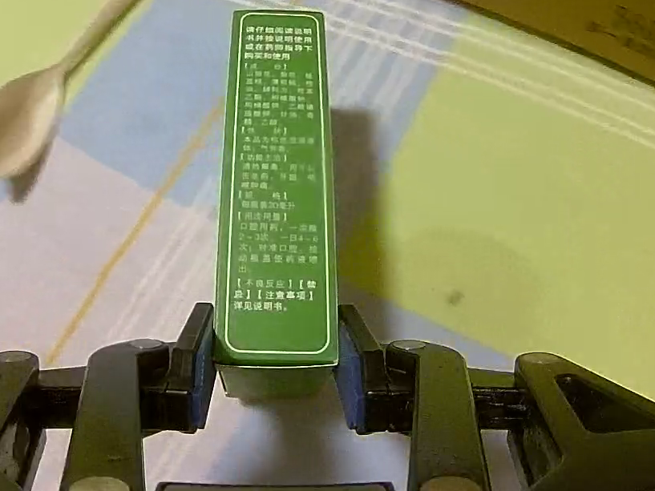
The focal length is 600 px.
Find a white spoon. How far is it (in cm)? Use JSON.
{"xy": [10, 133], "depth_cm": 25.3}
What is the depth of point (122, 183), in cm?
24.2
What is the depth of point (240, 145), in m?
0.143
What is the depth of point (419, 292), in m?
0.197
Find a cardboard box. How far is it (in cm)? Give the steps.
Pixel: (277, 274)
Opposite edges: (220, 204), (333, 204)
Size in pixels = 333 - 220 = 113 px
Actual size ~ 2.5 cm
Depth = focal length * actual size / size in pixels = 600 * 2.5 / 113 = 13.3 cm
